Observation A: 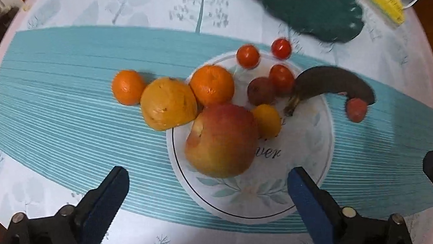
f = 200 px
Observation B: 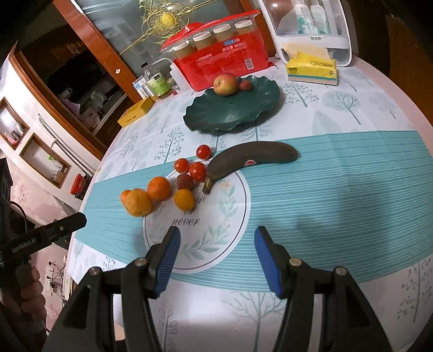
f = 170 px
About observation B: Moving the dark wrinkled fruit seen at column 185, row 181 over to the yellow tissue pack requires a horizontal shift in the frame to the right.
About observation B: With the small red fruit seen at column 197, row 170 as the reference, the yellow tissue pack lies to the right in the picture.
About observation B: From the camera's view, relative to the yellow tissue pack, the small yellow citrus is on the left.
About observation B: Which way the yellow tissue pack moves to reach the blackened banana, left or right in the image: left.
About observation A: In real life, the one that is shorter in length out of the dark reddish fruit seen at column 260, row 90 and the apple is the dark reddish fruit.
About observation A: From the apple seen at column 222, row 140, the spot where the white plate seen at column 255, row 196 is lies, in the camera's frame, 4 cm to the right, 7 cm down and 5 cm forward.
